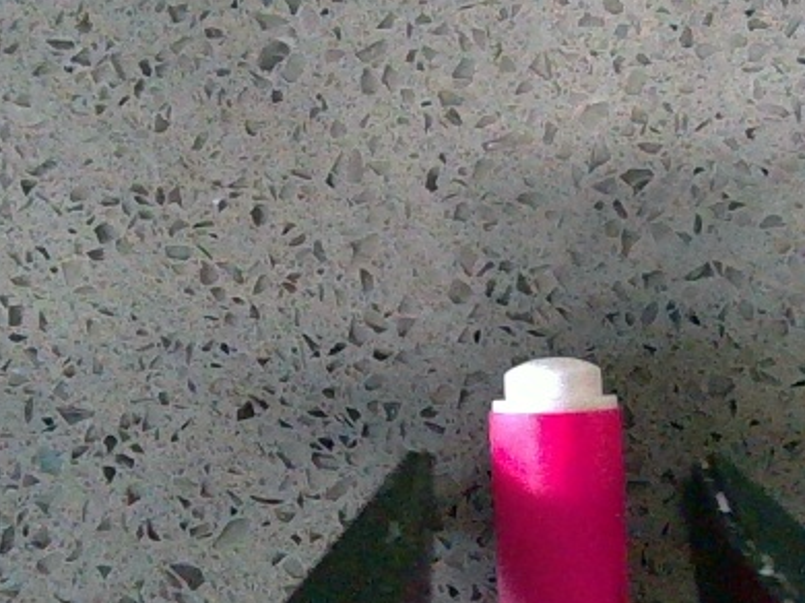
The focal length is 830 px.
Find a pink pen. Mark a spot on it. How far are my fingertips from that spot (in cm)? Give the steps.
Where the fingertips would meet: at (542, 479), depth: about 10.0 cm
Pink pen: at (556, 434), depth: about 9.1 cm
Ahead = object depth - fingertip depth = 9.1 - 10.0 = -0.9 cm
Right of the fingertips: about 0.1 cm
Down from the fingertips: about -0.7 cm
Total distance = sqrt(ahead^2 + right^2 + down^2) = sqrt((-0.9)^2 + 0.1^2 + (-0.7)^2) = 1.1 cm
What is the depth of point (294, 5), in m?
0.109
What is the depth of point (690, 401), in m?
0.102
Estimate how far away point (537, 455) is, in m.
0.091
